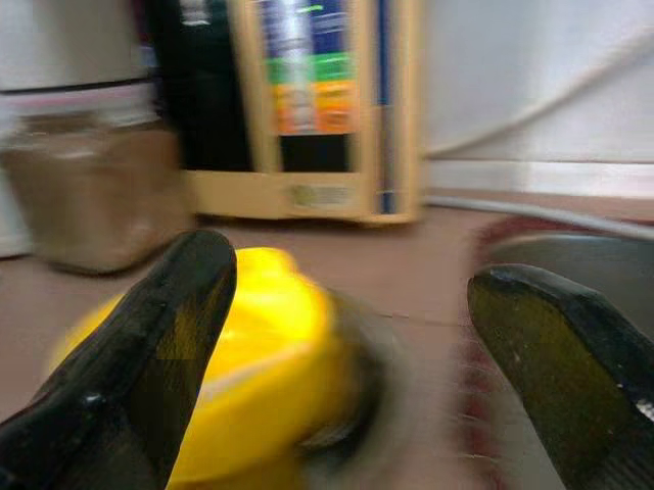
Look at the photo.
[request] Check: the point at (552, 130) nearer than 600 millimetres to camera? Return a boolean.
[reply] true
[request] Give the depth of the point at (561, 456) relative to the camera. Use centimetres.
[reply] 7.3 centimetres
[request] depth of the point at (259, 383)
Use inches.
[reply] 5.6 inches
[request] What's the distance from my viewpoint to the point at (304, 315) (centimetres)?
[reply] 17.7 centimetres
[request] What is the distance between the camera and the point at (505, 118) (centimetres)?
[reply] 43.9 centimetres
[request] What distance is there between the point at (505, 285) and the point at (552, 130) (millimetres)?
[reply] 415 millimetres
